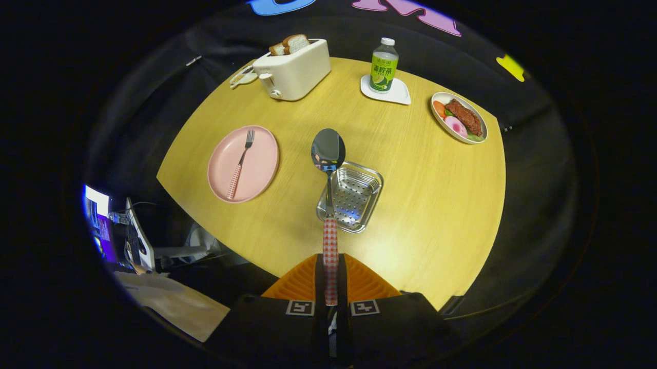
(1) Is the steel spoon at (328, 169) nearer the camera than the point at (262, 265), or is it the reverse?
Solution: The steel spoon at (328, 169).
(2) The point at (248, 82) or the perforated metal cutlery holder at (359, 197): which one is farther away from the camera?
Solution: The point at (248, 82).
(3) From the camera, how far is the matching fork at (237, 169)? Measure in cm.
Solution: 34.6 centimetres.
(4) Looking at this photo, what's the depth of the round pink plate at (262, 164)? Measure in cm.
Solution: 34.8 centimetres.
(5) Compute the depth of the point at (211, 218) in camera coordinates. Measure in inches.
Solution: 13.0 inches.
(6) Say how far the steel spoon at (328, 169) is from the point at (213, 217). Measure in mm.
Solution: 339 millimetres.
